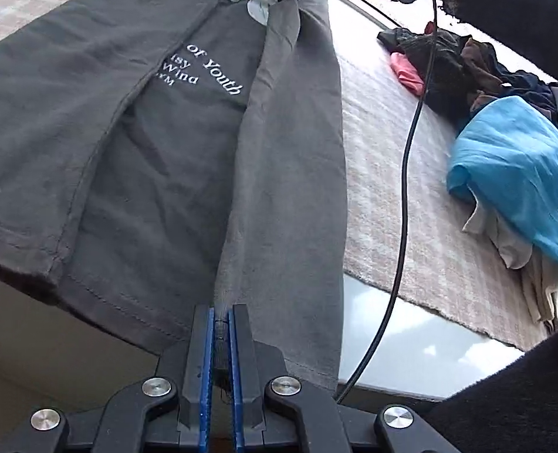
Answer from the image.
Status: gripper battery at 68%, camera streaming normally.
1. For my depth test, please say which of point 425,334 and point 166,325 is the farther object.
That would be point 425,334.
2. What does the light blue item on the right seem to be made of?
It seems to be made of soft fabric.
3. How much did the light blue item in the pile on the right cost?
Can't tell from the photo.
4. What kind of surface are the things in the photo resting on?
They are on a flat white surface partly covered by a pale checked cloth.
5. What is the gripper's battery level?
68%
6. Estimate the distance from the camera to the dark grey T-shirt at pixel 87,128.
The dark grey T-shirt at pixel 87,128 sits about 0.164 meters away.
